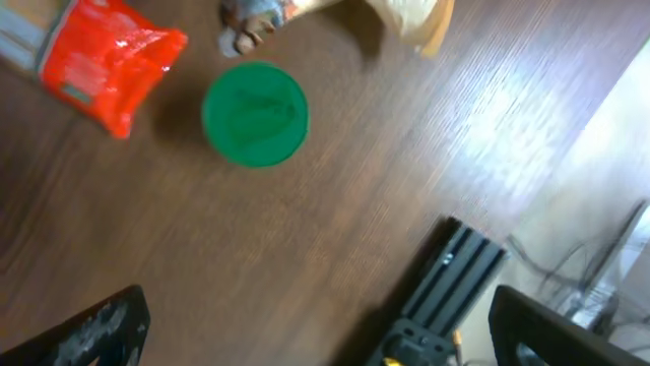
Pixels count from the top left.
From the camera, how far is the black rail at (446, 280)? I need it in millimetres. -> About 305 mm.
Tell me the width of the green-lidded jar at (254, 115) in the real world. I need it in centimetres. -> About 6.4 cm.
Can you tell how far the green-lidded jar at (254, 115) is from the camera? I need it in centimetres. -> About 20.5 cm.
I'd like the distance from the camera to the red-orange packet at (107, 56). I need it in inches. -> About 9.6 in.
